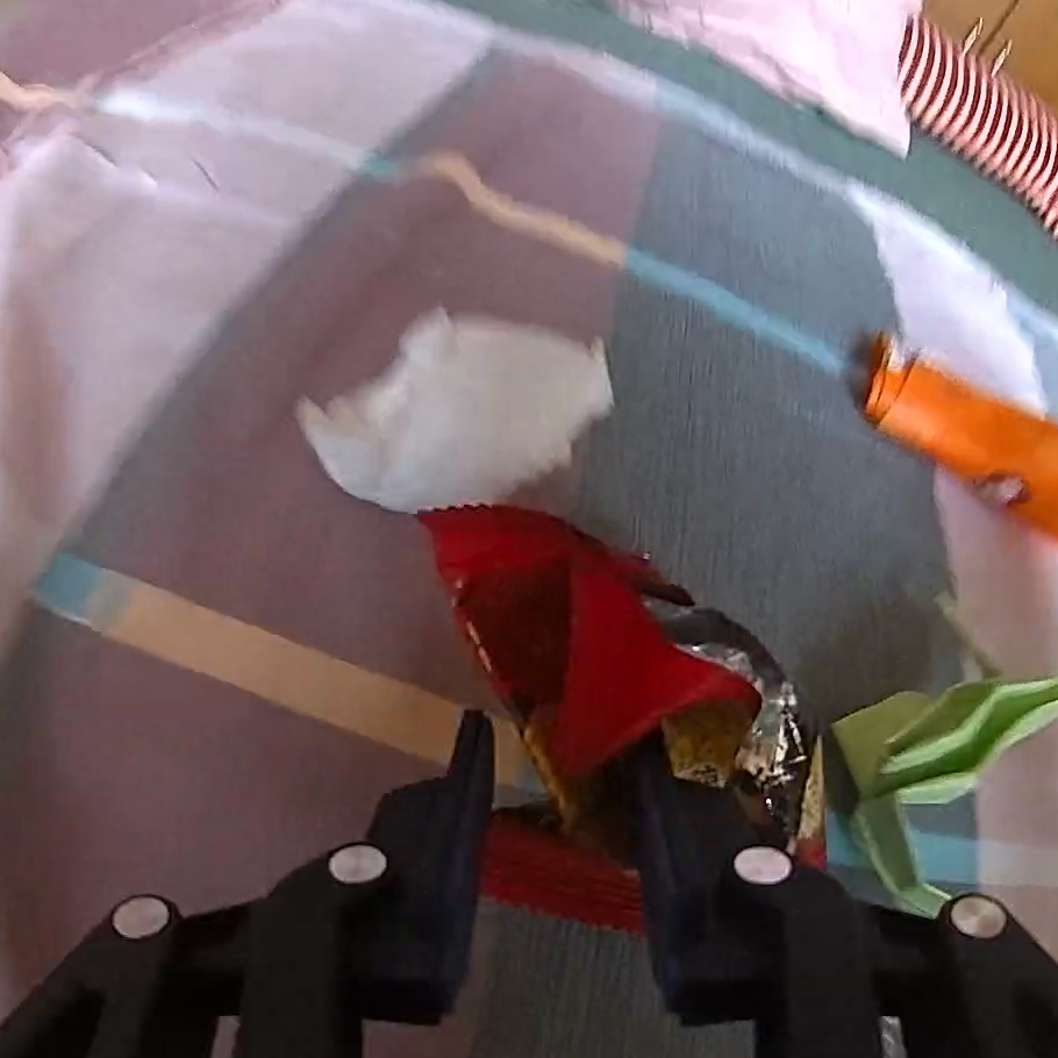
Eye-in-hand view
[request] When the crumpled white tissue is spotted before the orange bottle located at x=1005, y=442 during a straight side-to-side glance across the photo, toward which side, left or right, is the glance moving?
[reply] right
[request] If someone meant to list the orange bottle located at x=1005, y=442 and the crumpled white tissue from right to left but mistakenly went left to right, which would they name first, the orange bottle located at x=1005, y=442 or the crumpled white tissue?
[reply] the crumpled white tissue
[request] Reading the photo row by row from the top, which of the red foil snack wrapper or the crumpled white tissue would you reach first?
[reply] the crumpled white tissue
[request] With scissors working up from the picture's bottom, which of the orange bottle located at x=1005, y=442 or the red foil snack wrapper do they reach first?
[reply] the red foil snack wrapper
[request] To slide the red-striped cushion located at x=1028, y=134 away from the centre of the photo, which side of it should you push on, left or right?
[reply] left
